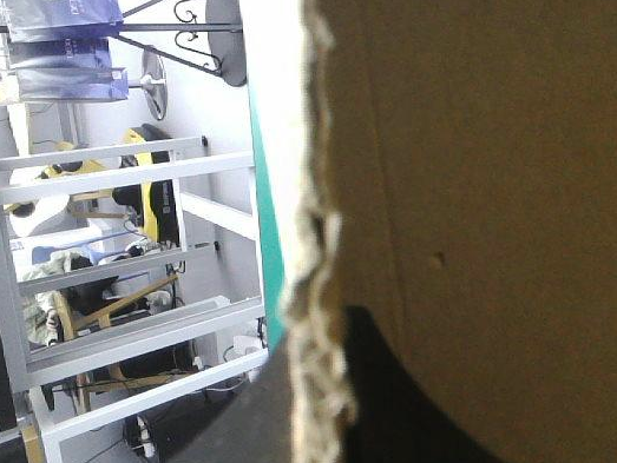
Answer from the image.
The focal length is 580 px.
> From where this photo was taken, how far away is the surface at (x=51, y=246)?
335.0 centimetres
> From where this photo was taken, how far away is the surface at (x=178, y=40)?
265.8 centimetres
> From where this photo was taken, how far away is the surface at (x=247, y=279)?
272.7 centimetres
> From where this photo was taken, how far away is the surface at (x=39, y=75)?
231.7 centimetres
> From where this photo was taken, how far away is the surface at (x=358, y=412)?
8.0 centimetres
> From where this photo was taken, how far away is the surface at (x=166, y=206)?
314.9 centimetres
